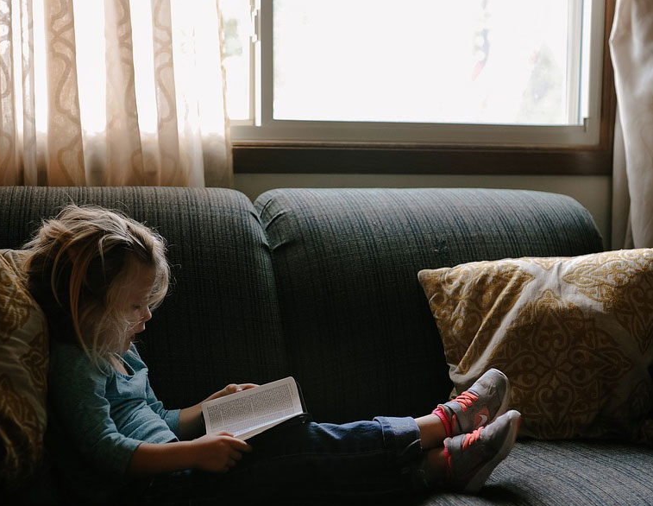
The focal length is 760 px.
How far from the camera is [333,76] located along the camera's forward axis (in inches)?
93.3

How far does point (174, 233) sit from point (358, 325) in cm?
46

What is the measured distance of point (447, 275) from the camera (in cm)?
171

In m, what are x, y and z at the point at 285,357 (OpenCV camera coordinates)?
(-0.09, 0.23, 1.67)

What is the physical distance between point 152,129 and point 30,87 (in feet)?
1.04

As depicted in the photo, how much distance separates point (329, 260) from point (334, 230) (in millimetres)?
84

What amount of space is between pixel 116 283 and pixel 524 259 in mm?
917

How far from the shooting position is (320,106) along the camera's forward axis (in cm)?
237

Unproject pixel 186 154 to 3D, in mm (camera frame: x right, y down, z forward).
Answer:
(-367, -259, 1978)

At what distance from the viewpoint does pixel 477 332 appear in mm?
1624

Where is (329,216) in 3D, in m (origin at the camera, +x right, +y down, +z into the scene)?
(0.01, -0.09, 1.82)

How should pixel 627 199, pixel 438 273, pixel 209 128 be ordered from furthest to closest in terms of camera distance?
pixel 627 199 > pixel 209 128 > pixel 438 273

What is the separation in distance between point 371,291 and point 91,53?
955 millimetres

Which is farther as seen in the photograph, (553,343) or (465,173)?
(465,173)

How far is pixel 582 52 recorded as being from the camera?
8.26ft

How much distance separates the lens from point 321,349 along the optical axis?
5.53 ft

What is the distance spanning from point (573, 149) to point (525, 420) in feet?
3.87

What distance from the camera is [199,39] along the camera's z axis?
6.58 feet

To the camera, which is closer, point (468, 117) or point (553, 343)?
point (553, 343)

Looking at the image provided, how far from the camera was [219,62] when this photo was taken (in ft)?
6.62

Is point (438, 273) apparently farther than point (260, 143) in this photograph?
No

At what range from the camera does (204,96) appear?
203 cm

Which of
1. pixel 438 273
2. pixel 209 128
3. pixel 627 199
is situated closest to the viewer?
pixel 438 273
